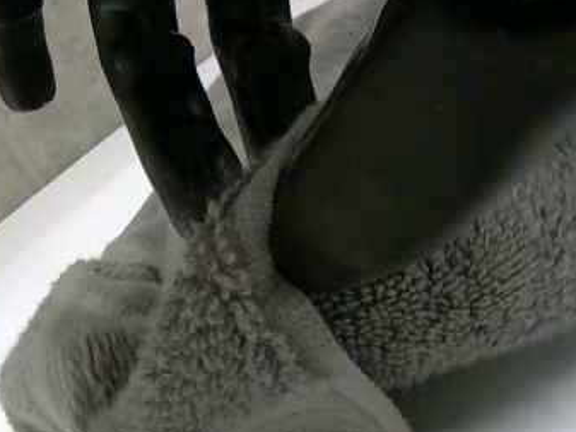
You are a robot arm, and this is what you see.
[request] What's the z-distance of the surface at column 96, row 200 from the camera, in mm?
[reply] 542
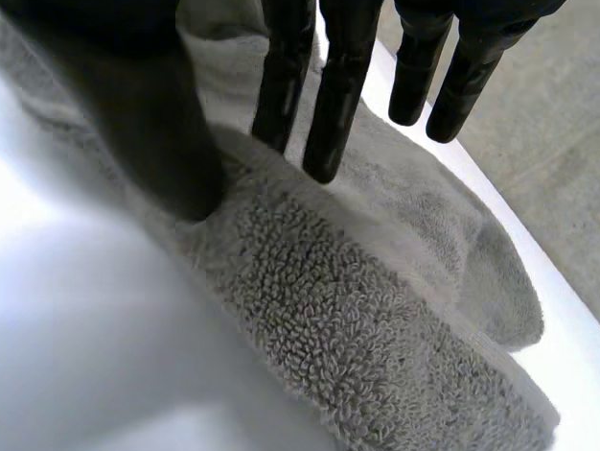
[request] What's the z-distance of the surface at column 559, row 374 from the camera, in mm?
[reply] 367
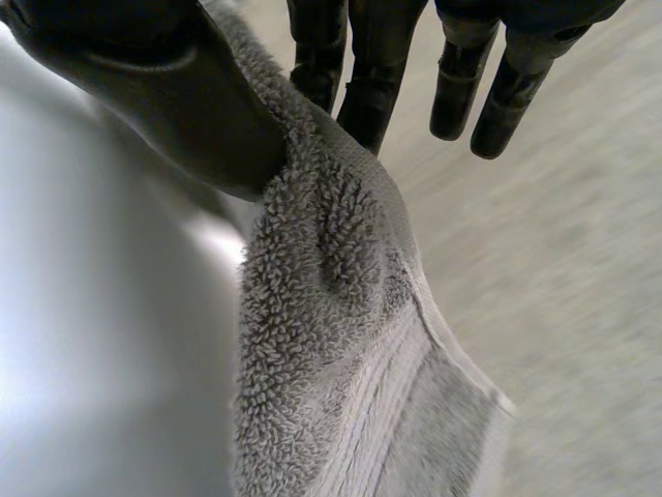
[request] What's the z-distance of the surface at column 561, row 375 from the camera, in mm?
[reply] 505
